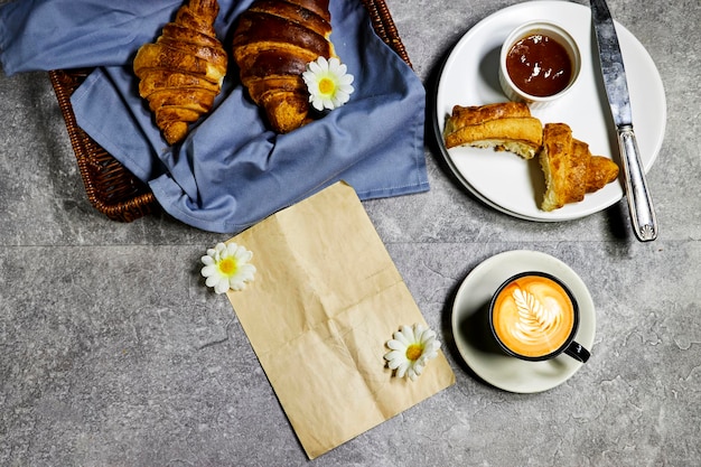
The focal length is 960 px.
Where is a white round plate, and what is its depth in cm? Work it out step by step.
Pixel: (482, 335)
Endpoints: (495, 255), (534, 391)
Apparent size = sqrt((534 - 495)^2 + (391 - 255)^2) = 141 px
Real size ≈ 14.8 cm
Distance from the camera = focal length * real size / apparent size = 960 * 14.8 / 141 = 100.8 cm
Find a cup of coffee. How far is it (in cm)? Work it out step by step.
Pixel: (535, 318)
Endpoints: (498, 288), (588, 358)
Apparent size = sqrt((588 - 498)^2 + (358 - 288)^2) = 114 px
Real size ≈ 11.3 cm
Distance from the camera = focal length * real size / apparent size = 960 * 11.3 / 114 = 95.2 cm
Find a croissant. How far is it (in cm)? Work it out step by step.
Pixel: (495, 128)
Endpoints: (446, 123), (542, 132)
Apparent size = sqrt((542 - 446)^2 + (132 - 123)^2) = 96 px
Real size ≈ 9.8 cm
Distance from the camera = focal length * real size / apparent size = 960 * 9.8 / 96 = 98.0 cm
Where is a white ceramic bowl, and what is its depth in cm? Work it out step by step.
Pixel: (553, 36)
Endpoints: (515, 101), (558, 26)
Apparent size = sqrt((558 - 515)^2 + (101 - 26)^2) = 86 px
Real size ≈ 8.8 cm
Distance from the camera = focal length * real size / apparent size = 960 * 8.8 / 86 = 98.2 cm
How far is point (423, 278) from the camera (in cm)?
105.3
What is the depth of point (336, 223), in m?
1.04
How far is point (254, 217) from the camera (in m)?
1.01
